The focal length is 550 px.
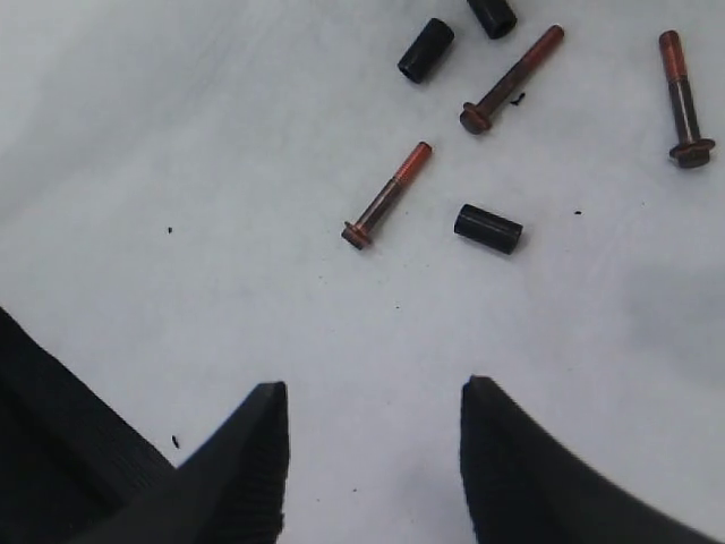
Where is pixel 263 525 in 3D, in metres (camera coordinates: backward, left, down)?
(-0.079, 0.015, 0.039)

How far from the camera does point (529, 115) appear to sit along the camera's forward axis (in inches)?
12.90

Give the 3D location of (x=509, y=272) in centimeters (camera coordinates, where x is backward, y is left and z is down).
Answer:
(-32.0, -8.2, 1.4)

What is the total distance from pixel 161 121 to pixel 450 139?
0.21 metres

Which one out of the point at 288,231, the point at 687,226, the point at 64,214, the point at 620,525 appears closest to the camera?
the point at 620,525

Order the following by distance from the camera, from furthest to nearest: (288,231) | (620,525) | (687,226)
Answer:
(288,231) > (687,226) > (620,525)

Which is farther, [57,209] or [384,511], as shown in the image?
[57,209]

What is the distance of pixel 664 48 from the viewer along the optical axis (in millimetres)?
307

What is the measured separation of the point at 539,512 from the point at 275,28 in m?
0.37

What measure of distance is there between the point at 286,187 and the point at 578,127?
182 mm

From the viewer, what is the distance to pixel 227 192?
37.5 centimetres

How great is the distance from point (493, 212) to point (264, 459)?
26.3 centimetres

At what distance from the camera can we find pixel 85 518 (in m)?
0.37

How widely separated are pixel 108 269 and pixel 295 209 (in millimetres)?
144

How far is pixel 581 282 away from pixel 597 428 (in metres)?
0.08

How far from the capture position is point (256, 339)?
35.7 cm

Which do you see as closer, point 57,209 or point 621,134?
point 621,134

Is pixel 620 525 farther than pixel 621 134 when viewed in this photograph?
No

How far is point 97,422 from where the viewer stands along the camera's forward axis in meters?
0.38

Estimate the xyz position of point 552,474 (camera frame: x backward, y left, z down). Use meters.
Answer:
(-0.080, -0.026, 0.032)

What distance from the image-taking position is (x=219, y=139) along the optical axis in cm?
38.1

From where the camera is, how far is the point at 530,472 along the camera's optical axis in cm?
8.1

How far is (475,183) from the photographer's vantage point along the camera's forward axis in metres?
0.33
